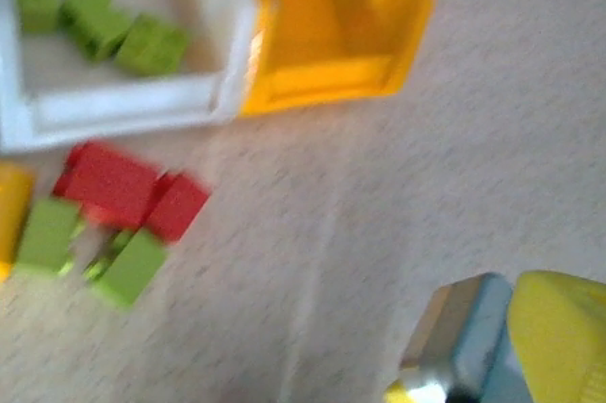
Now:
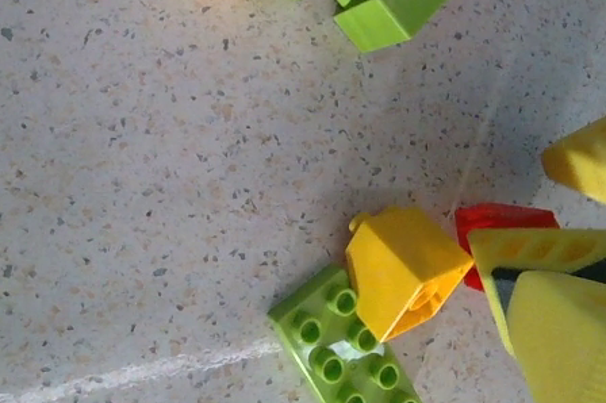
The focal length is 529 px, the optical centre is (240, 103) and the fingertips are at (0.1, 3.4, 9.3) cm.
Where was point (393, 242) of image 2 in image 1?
out of view
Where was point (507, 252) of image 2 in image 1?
out of view
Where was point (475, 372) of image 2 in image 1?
out of view
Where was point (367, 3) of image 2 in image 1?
[94, 284]
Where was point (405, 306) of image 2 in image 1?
out of view
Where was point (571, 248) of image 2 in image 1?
out of view
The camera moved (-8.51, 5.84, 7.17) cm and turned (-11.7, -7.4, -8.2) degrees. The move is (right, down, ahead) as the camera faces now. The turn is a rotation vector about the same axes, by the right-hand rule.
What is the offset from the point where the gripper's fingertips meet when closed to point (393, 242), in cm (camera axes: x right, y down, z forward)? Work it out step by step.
In image 1: out of view, so can't triangulate
Estimated depth ≈ 17.6 cm
Right of the camera = (x - centre x) × depth / focal length = (393 - 240) × 17.6 / 529 = 5.1 cm
Down from the camera = (y - centre y) × depth / focal length = (242 - 103) × 17.6 / 529 = 4.6 cm
From the fingertips = (right, down, depth) - fingertips = (5.1, 4.6, 17.6) - (0.1, 3.4, 9.3) = (5.0, 1.2, 8.3) cm
Would the fingertips close on that exact spot? no
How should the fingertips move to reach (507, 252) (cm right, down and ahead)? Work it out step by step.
In image 1: out of view, so can't triangulate
Estimated depth ≈ 16.6 cm
Right of the camera = (x - centre x) × depth / focal length = (507 - 240) × 16.6 / 529 = 8.4 cm
Down from the camera = (y - centre y) × depth / focal length = (252 - 103) × 16.6 / 529 = 4.7 cm
From the fingertips = (right, down, depth) - fingertips = (8.4, 4.7, 16.6) - (0.1, 3.4, 9.3) = (8.3, 1.3, 7.3) cm
Would the fingertips close on that exact spot? no
